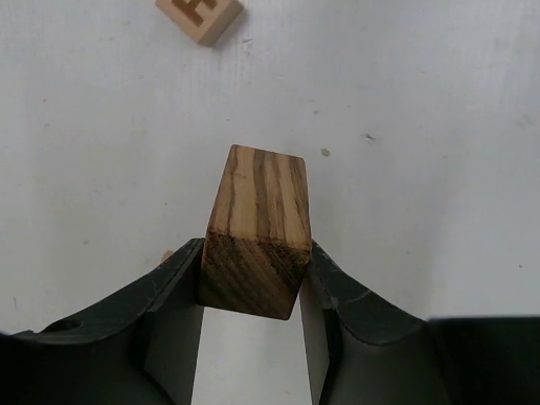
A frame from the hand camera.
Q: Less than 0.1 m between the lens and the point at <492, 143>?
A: no
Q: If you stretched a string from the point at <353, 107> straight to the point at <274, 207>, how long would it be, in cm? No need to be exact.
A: 13 cm
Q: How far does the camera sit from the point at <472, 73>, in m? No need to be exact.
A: 0.23 m
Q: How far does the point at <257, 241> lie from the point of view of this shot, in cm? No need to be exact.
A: 11 cm
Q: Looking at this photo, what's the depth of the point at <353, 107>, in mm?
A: 237 mm
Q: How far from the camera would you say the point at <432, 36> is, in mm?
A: 222 mm
